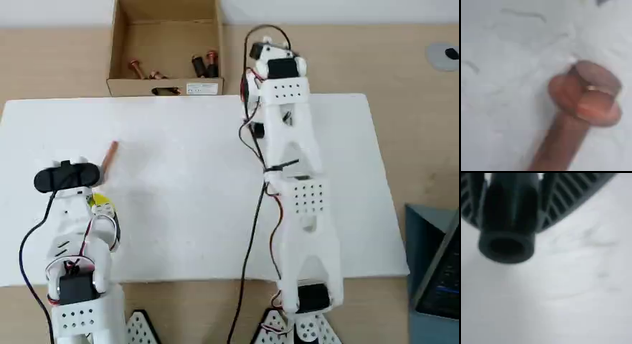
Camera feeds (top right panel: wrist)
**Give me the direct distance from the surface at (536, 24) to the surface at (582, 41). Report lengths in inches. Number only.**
1.0

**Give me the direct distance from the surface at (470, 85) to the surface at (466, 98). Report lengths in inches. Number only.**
0.3

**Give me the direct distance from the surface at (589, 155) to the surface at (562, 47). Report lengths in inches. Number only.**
2.3

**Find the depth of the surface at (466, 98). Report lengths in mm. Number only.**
164

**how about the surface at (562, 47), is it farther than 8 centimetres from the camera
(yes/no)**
yes

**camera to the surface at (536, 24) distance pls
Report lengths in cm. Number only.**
15.2

